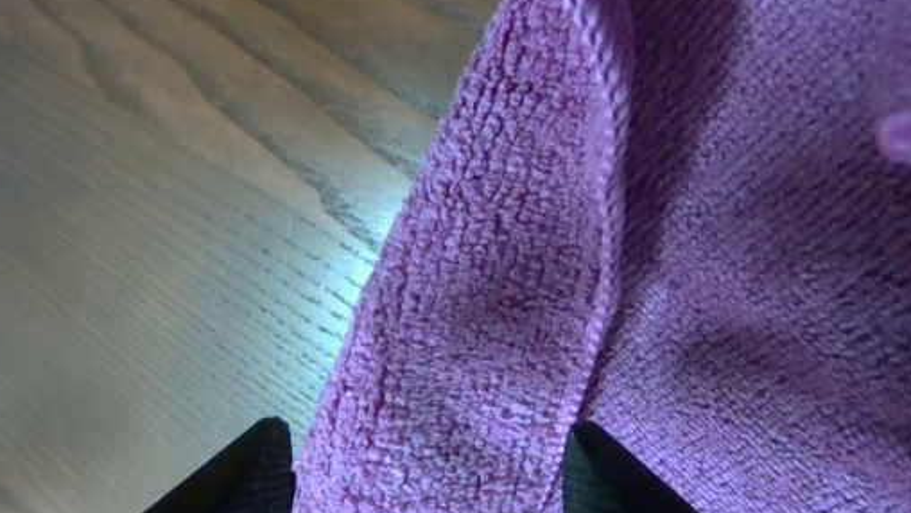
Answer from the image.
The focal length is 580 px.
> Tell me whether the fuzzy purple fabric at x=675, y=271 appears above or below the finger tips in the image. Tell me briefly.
The fuzzy purple fabric at x=675, y=271 appears above the finger tips in the image.
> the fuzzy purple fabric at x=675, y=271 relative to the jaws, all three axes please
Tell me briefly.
0.045 m right, 0.025 m up and 0.021 m forward.
